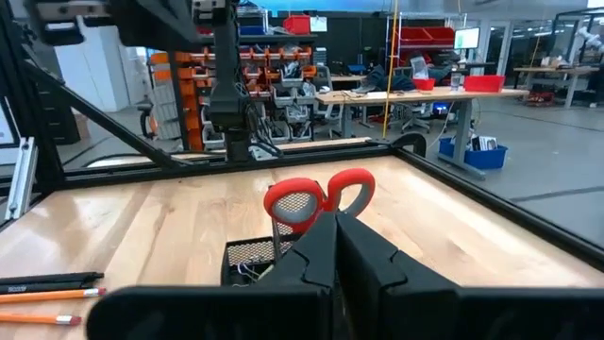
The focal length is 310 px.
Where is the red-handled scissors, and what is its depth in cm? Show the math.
Location: (296, 201)
Opposite edges: (266, 210), (372, 193)
Size in the image = sqrt((372 - 266)^2 + (210 - 193)^2) = 107 px
Actual size ≈ 7.0 cm
Distance = focal length * actual size / size in the image = 310 * 7.0 / 107 = 20.3 cm
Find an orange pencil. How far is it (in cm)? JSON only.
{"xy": [59, 297], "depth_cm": 31.1}
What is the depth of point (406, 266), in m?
0.064
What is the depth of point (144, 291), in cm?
3.4
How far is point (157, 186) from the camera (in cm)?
59.5
